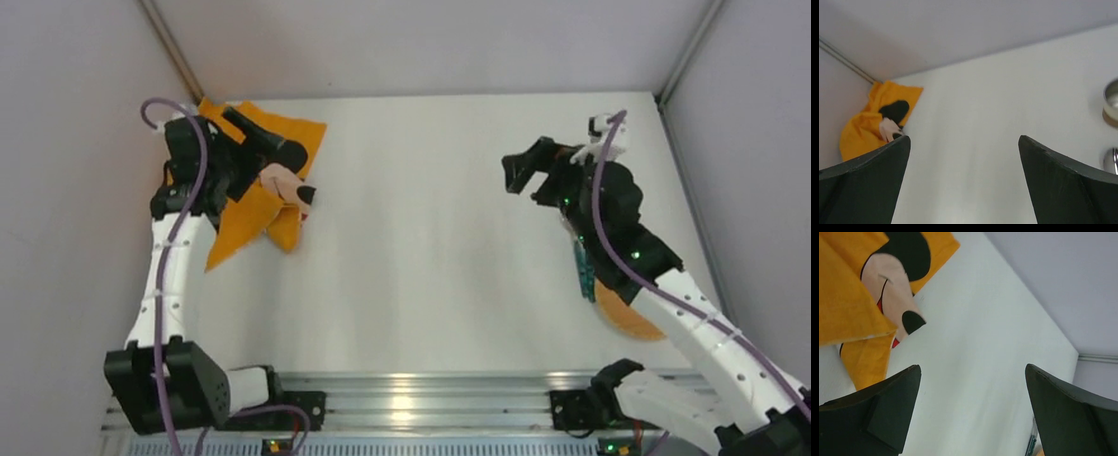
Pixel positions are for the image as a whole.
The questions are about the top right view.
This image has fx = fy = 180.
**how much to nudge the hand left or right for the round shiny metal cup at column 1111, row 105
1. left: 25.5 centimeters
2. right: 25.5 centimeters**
2

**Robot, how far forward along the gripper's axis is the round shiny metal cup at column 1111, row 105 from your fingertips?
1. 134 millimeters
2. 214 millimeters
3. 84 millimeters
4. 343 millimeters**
1

